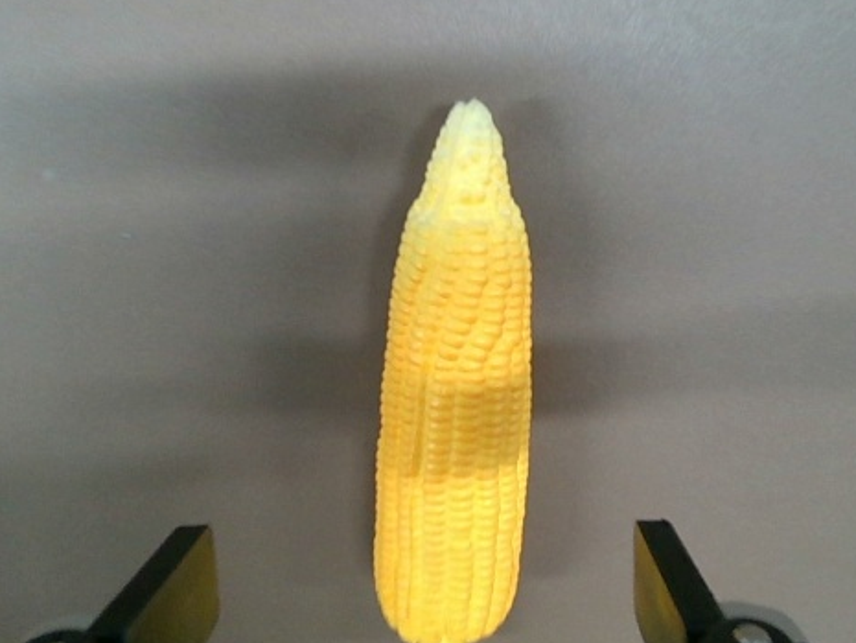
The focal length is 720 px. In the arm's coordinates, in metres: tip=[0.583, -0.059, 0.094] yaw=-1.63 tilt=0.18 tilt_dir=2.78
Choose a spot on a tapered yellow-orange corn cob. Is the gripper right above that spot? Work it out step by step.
Tapered yellow-orange corn cob: at (455, 402)
Going straight down, the gripper lands at: (445, 419)
Gap right in the picture ≈ 0.004 m
Gap up in the picture ≈ 0.006 m
Picture right, in the arm's axes = (cos(yaw), sin(yaw)) = (cos(-1.63), sin(-1.63)) = (-0.059, -0.998)
Picture up, in the arm's axes = (-sin(yaw), cos(yaw)) = (0.998, -0.059)
Move = gap right · picture right + gap up · picture up = 0.004 · (-0.059, -0.998) + 0.006 · (0.998, -0.059) = (0.006, -0.004) m
Goal = tip + move = (0.583, -0.059) + (0.006, -0.004) = (0.589, -0.063) m
Length of the move = √(0.006² + (-0.004)²) = 0.007 m
Lined up (within 0.02 m)? 0.007 < 0.02, so yes
